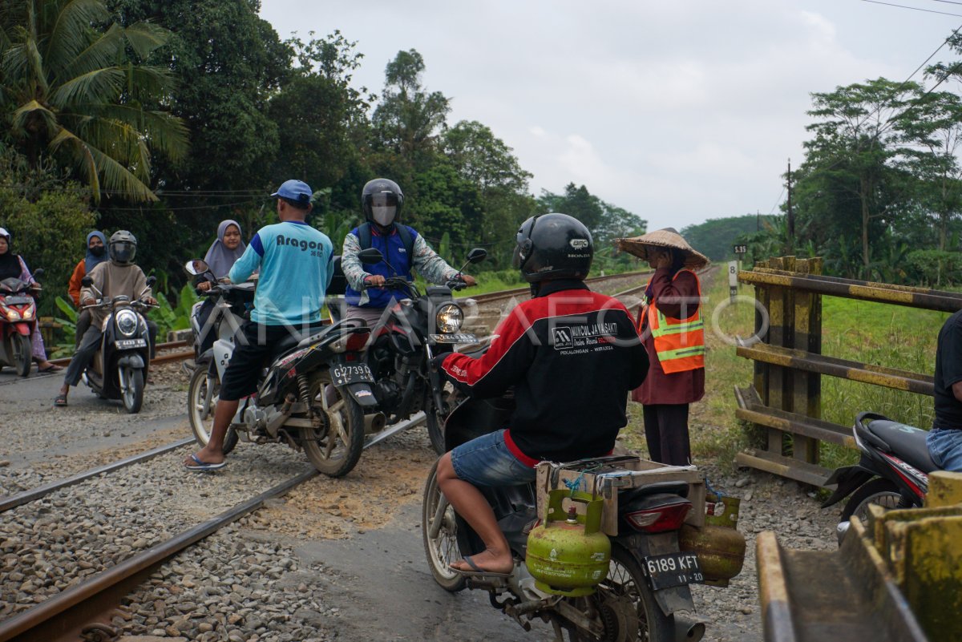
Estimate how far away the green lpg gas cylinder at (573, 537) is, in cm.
314.3
